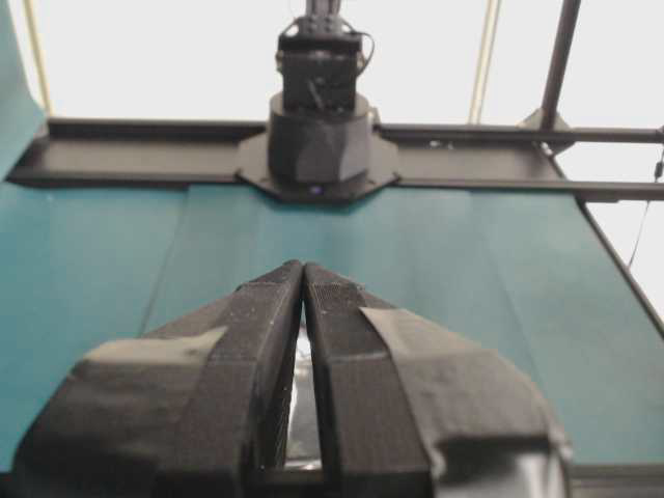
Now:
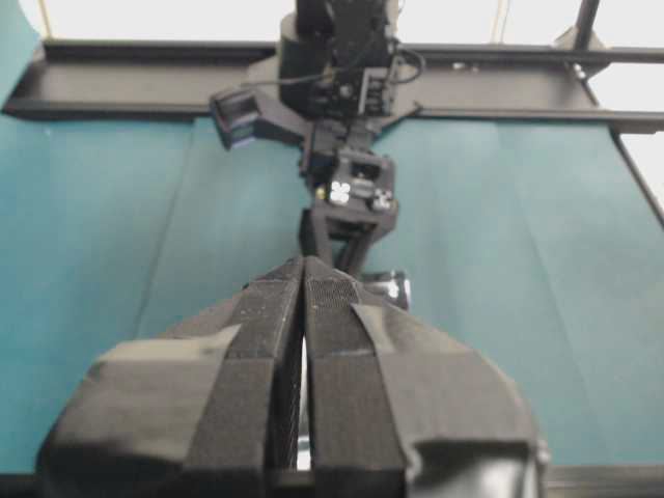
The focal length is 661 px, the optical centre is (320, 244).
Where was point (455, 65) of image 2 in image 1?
[432, 143]
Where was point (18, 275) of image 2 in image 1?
[15, 322]
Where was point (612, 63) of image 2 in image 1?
[577, 142]
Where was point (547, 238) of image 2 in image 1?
[519, 291]
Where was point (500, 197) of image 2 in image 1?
[474, 255]
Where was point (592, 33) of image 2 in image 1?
[557, 114]
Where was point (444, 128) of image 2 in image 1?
[422, 196]
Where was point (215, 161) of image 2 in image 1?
[206, 223]
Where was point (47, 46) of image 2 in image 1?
[50, 123]
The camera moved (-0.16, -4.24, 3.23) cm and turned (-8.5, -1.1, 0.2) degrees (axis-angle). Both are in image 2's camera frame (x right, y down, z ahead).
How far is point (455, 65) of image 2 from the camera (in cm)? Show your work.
Match in image 1: (432, 143)
Lens distortion: small
Corrected for the turn = (432, 143) rotated by (8.5, 1.1, -0.2) degrees = (449, 39)
Disparity in y = 39 - 65 = -26 px
Pixels from centre = 39 - 244 = -205 px
Depth = (focal length · move down - pixels from centre · move ahead) / disparity = (661 · (-4.24) - (-205) · 3.23) / (-26) = (-2802.64 - (-662.15)) / (-26) = -2140.49 / (-26) = 82.3 cm
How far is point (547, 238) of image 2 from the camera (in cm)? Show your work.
Match in image 1: (519, 291)
Lens distortion: small
Corrected for the turn = (519, 291) rotated by (8.5, 1.1, -0.2) degrees = (533, 192)
Disparity in y = 192 - 238 = -46 px
Pixels from centre = 192 - 244 = -52 px
Depth = (focal length · move down - pixels from centre · move ahead) / disparity = (661 · (-4.24) - (-52) · 3.23) / (-46) = (-2802.64 - (-167.96)) / (-46) = -2634.68 / (-46) = 57.3 cm
